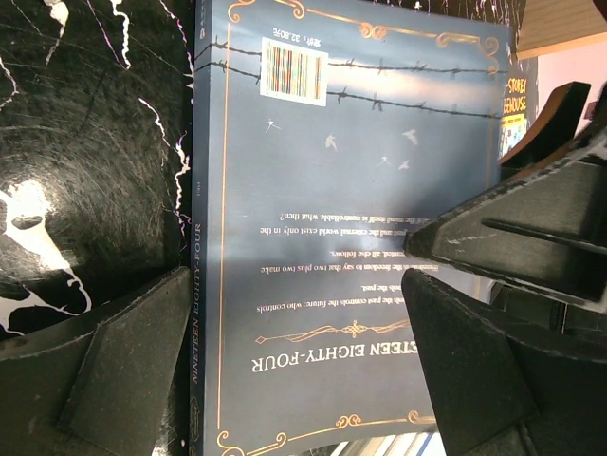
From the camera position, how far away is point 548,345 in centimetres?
7.4

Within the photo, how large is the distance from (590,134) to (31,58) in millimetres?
201

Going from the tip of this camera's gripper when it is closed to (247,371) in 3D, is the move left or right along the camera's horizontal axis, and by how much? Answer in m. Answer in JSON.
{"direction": "left", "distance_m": 0.023}

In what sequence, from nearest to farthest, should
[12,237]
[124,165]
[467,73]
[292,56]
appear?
[12,237]
[124,165]
[292,56]
[467,73]

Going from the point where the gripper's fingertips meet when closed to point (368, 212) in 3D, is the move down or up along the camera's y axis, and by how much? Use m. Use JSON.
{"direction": "up", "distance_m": 0.029}

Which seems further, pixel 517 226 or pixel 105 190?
pixel 517 226

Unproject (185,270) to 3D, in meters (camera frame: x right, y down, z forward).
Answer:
(-0.045, 0.015, 0.140)

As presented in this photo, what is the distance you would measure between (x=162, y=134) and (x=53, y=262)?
59mm

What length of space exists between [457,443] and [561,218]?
0.349 ft

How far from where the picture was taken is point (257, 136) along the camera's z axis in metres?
0.15

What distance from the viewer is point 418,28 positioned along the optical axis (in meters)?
0.17

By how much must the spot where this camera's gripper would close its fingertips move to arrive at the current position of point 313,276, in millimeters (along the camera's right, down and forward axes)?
(6, 2, 21)

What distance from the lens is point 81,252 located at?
124 mm

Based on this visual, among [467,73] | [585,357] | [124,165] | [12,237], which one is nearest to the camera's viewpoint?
[585,357]

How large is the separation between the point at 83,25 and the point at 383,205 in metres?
0.14

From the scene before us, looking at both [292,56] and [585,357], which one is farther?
[292,56]

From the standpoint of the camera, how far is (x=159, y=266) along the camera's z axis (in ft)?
0.47

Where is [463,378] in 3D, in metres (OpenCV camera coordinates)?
(0.042, 0.039, 0.097)

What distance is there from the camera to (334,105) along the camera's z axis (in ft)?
0.54

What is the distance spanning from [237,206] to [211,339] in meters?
0.05

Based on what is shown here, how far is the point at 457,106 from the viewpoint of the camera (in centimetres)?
18.5

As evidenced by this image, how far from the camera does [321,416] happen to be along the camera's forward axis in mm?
178

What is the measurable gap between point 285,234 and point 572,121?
0.525 feet

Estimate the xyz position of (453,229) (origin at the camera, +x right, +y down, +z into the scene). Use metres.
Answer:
(0.066, -0.001, 0.164)

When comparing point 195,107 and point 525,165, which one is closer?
point 195,107

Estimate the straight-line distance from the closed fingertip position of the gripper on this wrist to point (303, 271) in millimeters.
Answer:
19

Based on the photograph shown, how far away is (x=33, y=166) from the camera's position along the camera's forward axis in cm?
11.2
